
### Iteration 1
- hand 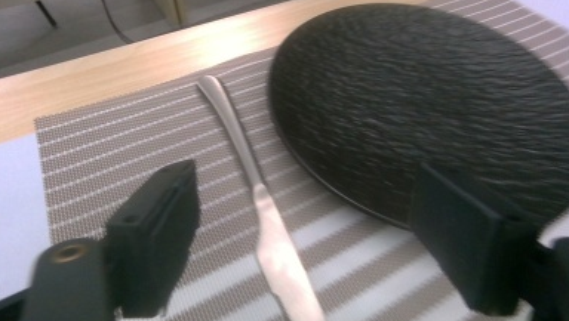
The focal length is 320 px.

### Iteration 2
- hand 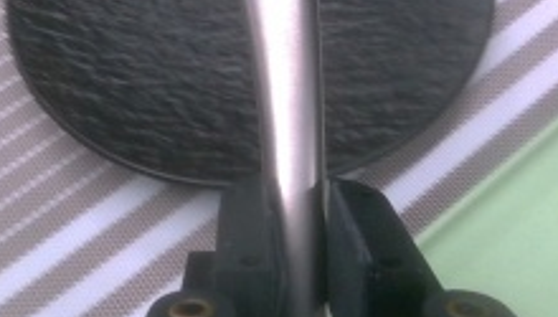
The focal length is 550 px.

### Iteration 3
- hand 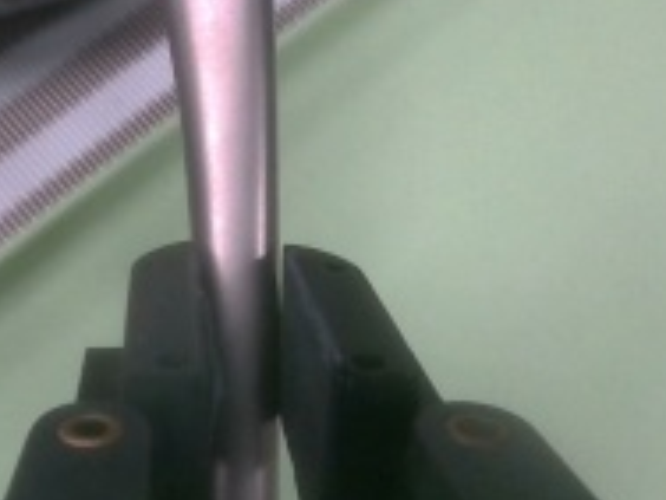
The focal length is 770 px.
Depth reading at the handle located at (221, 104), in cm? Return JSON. {"answer_cm": 9.5}
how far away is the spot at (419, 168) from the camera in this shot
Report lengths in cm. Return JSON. {"answer_cm": 18.4}
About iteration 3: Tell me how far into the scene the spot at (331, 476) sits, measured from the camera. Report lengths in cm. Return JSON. {"answer_cm": 7.7}
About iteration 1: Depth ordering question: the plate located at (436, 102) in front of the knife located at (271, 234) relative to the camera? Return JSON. {"answer": false}
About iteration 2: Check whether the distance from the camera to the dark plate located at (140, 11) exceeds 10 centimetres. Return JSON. {"answer": true}
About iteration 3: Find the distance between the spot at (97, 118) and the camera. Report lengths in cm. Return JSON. {"answer_cm": 17.5}
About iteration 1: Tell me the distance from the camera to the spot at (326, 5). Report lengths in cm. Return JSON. {"answer_cm": 34.9}
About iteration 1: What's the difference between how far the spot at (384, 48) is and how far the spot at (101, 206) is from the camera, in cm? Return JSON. {"answer_cm": 7.3}
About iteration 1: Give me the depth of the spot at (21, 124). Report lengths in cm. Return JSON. {"answer_cm": 23.9}
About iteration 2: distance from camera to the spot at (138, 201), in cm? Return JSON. {"answer_cm": 21.6}
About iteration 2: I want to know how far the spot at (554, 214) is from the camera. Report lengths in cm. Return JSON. {"answer_cm": 21.3}
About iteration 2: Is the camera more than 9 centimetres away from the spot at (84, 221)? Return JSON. {"answer": true}
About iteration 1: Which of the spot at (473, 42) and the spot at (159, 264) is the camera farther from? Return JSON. {"answer": "spot at (473, 42)"}
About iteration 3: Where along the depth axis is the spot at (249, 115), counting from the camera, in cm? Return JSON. {"answer_cm": 9.6}
